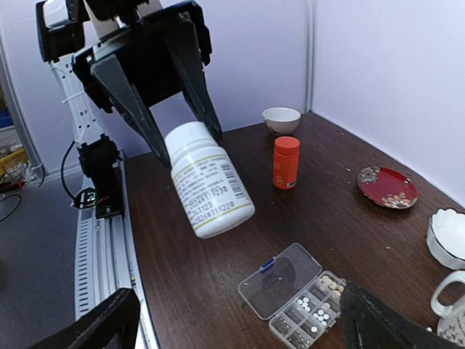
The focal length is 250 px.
Prompt: distance from camera to the orange bottle?
Response: approx. 19.6 inches

Prompt: is the orange bottle over 1 inch wide
Response: yes

Prompt: Compute the norm of the vector from the pill box located at (279, 282) to the orange bottle located at (285, 162).
Response: approx. 9.5 inches

Prompt: Estimate how far from the lens the pill box is.
Response: approx. 14.0 inches

